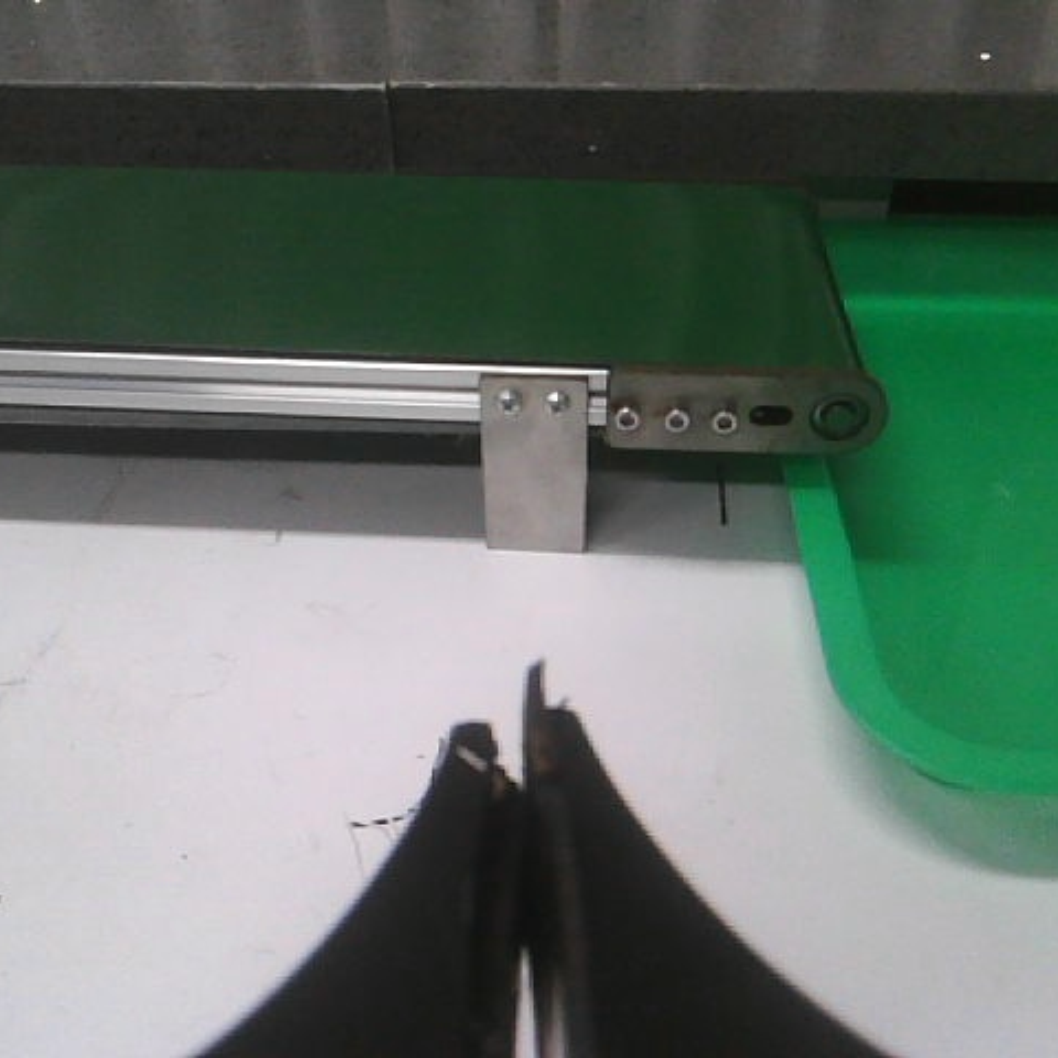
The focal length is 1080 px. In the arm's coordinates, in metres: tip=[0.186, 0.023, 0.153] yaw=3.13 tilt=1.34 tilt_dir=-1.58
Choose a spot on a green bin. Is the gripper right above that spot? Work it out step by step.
Green bin: at (1032, 508)
Where the gripper would land: below the picture
Offset right in the picture ≈ 0.176 m
Offset up in the picture ≈ 0.237 m
Picture right, in the arm's axes = (cos(yaw), sin(yaw)) = (cos(3.13), sin(3.13)) = (-1.000, 0.012)
Picture up, in the arm's axes = (-sin(yaw), cos(yaw)) = (-0.012, -1.000)
Move = offset right × picture right + offset up × picture up = 0.176 × (-1.000, 0.012) + 0.237 × (-0.012, -1.000) = (-0.179, -0.235) m
Goal = tip + move = (0.186, 0.023) + (-0.179, -0.235) = (0.007, -0.212) m
Distance to move = √((-0.179)² + (-0.235)²) = 0.295 m
Lined up (within 0.02 m)? 0.295 ≥ 0.02, so no
